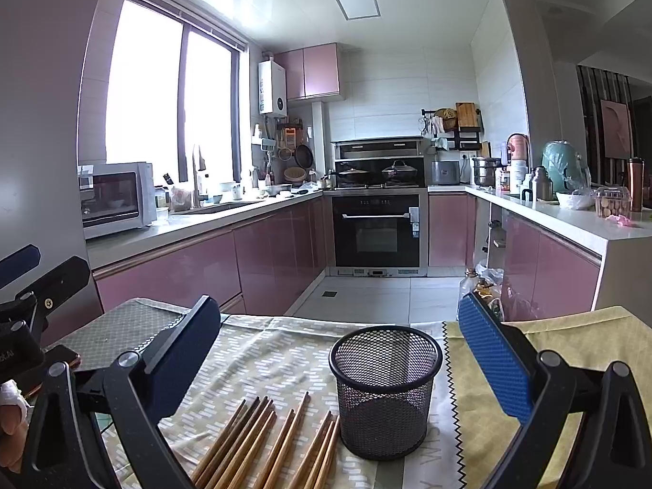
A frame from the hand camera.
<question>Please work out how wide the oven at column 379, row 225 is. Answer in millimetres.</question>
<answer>823 mm.</answer>
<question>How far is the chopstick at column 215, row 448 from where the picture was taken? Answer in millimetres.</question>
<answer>194 mm.</answer>
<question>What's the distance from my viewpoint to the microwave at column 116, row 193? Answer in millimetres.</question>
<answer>834 mm.</answer>
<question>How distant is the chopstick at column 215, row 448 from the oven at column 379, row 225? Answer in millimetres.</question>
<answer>2388 mm.</answer>
